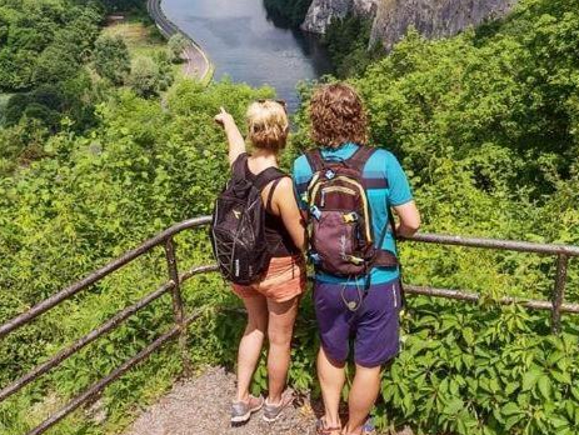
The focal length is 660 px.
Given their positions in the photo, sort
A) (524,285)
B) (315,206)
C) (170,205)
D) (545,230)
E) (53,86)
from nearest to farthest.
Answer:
1. (315,206)
2. (524,285)
3. (545,230)
4. (170,205)
5. (53,86)

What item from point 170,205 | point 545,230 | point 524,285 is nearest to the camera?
point 524,285

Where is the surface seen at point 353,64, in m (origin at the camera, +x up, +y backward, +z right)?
(18.13, -76.27, 7.73)

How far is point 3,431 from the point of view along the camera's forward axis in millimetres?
4610

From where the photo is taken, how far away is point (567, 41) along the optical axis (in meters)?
15.6

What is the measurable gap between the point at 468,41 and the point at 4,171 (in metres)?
22.1

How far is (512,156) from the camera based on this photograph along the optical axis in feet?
52.1

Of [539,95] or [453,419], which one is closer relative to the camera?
[453,419]

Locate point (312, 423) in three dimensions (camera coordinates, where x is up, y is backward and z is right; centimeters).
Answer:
(-119, -393, 15)

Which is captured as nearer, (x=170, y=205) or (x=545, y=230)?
(x=545, y=230)

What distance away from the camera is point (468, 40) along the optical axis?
95.2 feet

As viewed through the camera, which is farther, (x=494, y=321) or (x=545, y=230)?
(x=545, y=230)

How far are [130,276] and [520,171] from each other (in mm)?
12589

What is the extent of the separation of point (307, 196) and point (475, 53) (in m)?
22.0

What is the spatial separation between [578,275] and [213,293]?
8.36 feet

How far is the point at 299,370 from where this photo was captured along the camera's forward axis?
4.13 metres

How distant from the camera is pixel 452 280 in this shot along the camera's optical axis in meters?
3.82

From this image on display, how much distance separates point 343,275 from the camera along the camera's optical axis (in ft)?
10.4

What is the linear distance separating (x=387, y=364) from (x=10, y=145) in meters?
13.6

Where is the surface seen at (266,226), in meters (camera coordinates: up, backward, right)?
(-0.04, -3.33, -0.10)

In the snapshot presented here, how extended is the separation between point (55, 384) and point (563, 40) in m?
14.8

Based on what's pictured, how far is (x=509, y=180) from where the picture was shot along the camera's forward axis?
15599 mm
